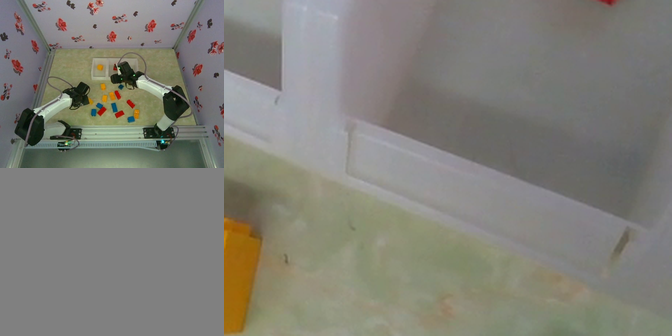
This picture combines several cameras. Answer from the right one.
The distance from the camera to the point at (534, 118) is 22.8 centimeters.
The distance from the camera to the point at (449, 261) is 22.1 centimeters.
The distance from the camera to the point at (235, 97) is 20.0 centimeters.
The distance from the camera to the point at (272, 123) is 19.7 centimeters.
